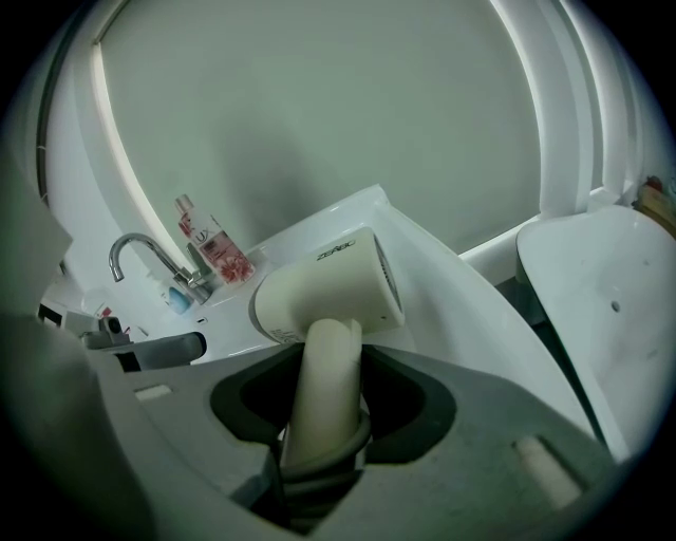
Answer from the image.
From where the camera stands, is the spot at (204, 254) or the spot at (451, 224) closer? The spot at (204, 254).
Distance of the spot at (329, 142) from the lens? 33 centimetres.
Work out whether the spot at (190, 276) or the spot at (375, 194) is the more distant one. The spot at (190, 276).
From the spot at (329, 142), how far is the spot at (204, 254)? 37 centimetres.
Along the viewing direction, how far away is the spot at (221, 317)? 31 centimetres.
